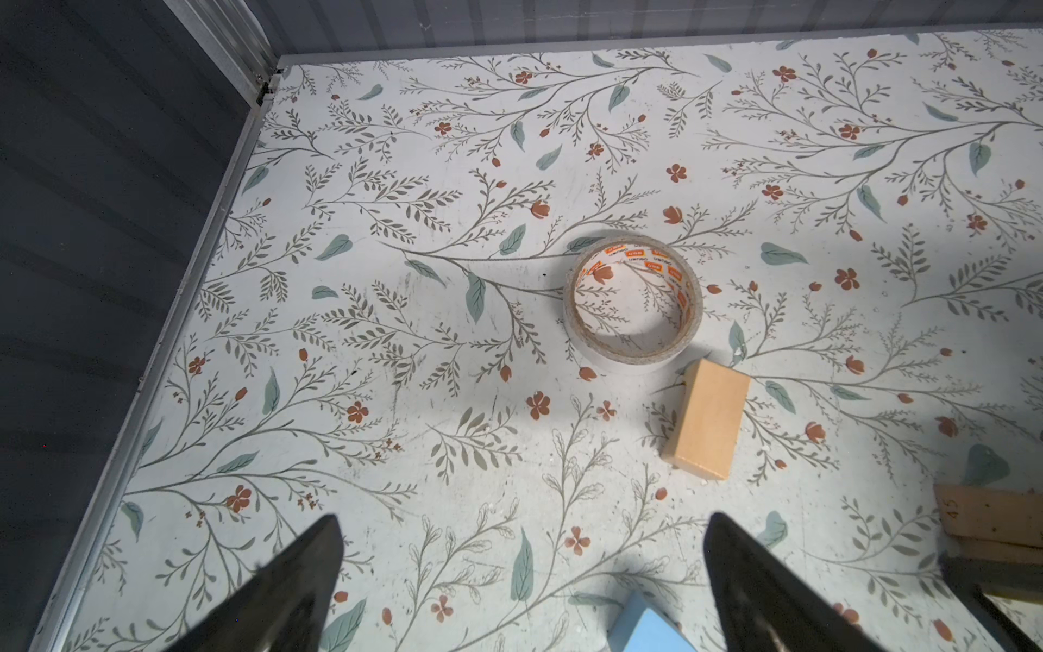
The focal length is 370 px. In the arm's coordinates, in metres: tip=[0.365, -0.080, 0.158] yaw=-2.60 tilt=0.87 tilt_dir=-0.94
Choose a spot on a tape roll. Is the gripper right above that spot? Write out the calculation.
Tape roll: at (632, 305)
Spot straight below the gripper: (541, 512)
Gap right in the picture ≈ 0.071 m
Gap up in the picture ≈ 0.129 m
Picture right, in the arm's axes = (cos(yaw), sin(yaw)) = (cos(-2.60), sin(-2.60)) = (-0.857, -0.516)
Picture up, in the arm's axes = (-sin(yaw), cos(yaw)) = (0.516, -0.857)
Move = gap right * picture right + gap up * picture up = 0.071 * (-0.857, -0.516) + 0.129 * (0.516, -0.857) = (0.006, -0.147) m
Target = tip + move = (0.365, -0.080) + (0.006, -0.147) = (0.371, -0.227) m
Length of the move = sqrt(0.006^2 + (-0.147)^2) = 0.147 m
Lined up (within 0.02 m)? 0.147 >= 0.02, so no
